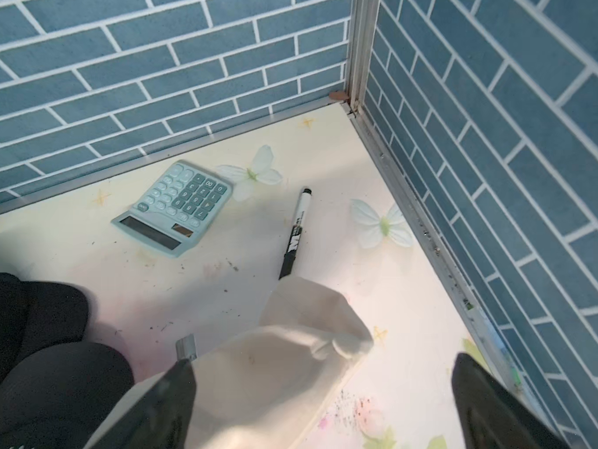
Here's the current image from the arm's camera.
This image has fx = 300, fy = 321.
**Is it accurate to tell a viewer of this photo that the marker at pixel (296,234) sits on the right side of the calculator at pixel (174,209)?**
Yes.

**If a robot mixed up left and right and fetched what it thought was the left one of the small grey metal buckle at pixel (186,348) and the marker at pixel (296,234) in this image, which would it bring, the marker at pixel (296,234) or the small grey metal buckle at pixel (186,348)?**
The marker.

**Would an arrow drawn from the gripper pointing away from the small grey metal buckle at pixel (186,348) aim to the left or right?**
Right.

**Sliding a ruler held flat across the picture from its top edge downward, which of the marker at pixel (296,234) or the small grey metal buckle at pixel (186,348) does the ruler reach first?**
The marker.

